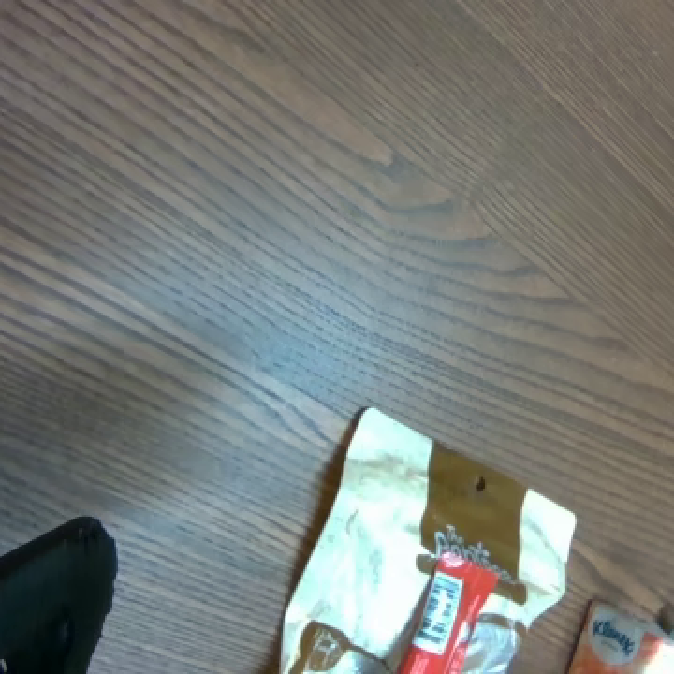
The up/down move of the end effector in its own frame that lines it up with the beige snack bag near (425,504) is 5 inches down.
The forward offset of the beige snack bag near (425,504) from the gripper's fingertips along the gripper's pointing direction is 6 inches.
